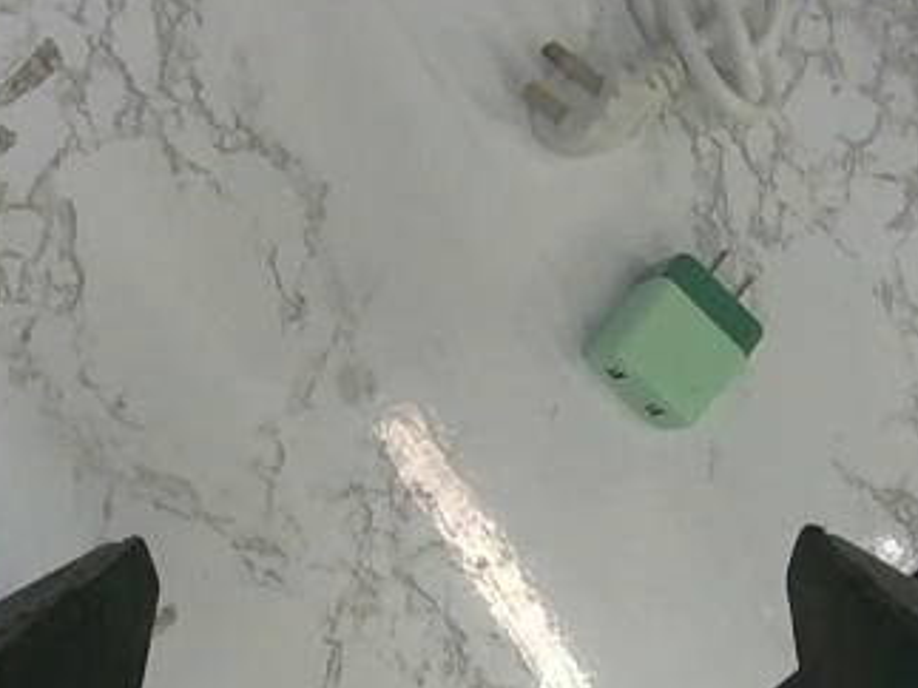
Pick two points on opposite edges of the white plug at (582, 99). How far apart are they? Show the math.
Actual span ≈ 4.9 cm
Edge pixels: (523, 95), (665, 105)
Span in pixels = √((665 - 523)² + (105 - 95)²) = 142 px
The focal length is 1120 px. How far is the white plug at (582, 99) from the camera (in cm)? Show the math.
Depth = focal length × actual span / span in pixels = 1120 × 4.9 / 142 = 38.6 cm
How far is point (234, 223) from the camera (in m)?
0.347
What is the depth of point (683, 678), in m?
0.381
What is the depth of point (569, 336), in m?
0.378
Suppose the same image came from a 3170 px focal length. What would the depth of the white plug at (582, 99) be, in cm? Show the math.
Depth = focal length × actual span / span in pixels = 3170 × 4.9 / 142 = 109.4 cm
